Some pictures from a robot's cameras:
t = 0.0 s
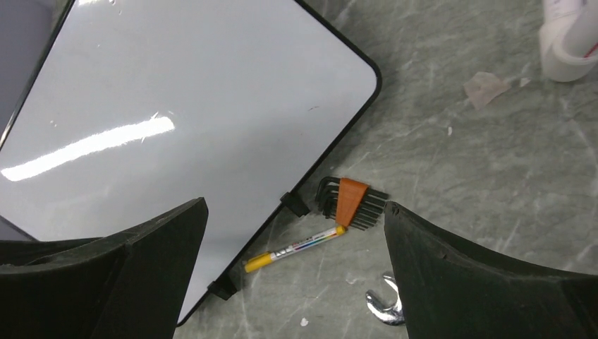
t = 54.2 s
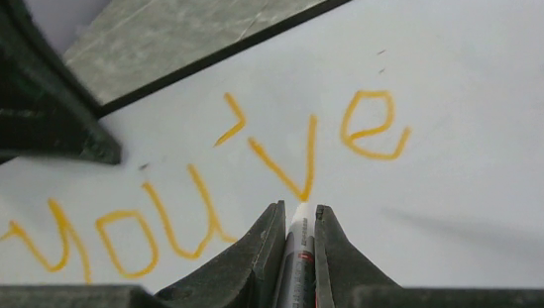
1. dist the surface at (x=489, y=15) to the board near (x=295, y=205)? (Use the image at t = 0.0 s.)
Roughly 0.271 metres.
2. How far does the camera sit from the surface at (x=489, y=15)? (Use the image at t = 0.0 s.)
Roughly 0.293 metres.
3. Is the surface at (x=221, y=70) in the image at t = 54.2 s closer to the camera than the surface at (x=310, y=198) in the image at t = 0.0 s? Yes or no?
Yes.
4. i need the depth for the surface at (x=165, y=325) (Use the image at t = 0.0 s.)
Roughly 0.110 metres.
